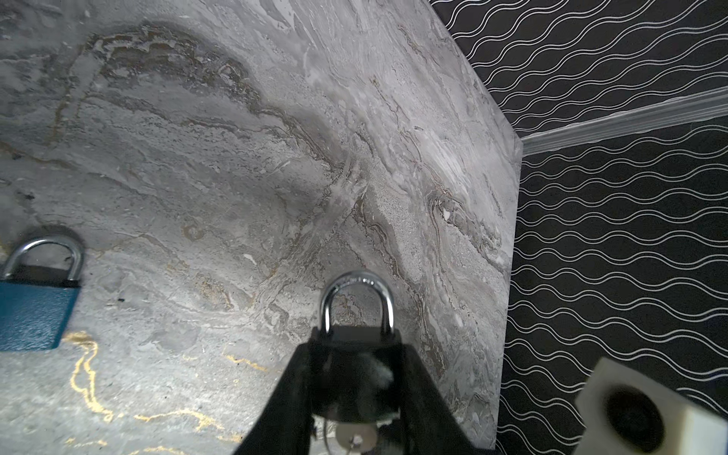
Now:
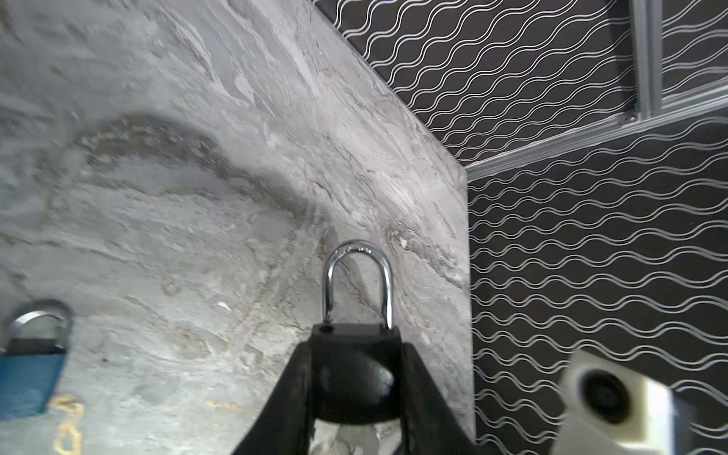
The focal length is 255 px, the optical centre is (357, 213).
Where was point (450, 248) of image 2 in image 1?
[495, 228]
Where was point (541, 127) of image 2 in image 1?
[633, 93]
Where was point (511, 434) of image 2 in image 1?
[538, 430]
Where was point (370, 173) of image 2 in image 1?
[418, 130]
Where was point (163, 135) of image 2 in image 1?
[189, 52]
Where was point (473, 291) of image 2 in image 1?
[513, 277]
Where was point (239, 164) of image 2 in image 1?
[273, 99]
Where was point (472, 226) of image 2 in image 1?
[521, 207]
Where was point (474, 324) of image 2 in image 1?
[510, 312]
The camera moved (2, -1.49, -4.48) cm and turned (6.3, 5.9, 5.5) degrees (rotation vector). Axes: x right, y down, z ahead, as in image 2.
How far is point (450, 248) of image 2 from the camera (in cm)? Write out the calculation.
Same point in image 1: (495, 228)
Lens distortion: small
With the camera's turn undone = (495, 228) rotated by (-6.3, -5.9, -5.5) degrees = (466, 243)
Disparity in x = 466 - 450 = 16 px
Pixels from centre = 466 - 357 = 109 px
Depth = (focal length * move right - pixels from centre * move ahead) / disparity = (255 * 2 - 109 * (-4.48)) / 16 = (510 - (-488.32)) / 16 = 998.32 / 16 = 62.4 cm
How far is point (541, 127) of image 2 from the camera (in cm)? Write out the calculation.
Same point in image 1: (633, 93)
Lens distortion: small, but non-square pixels can throw off triangulation
Depth: about 65.7 cm
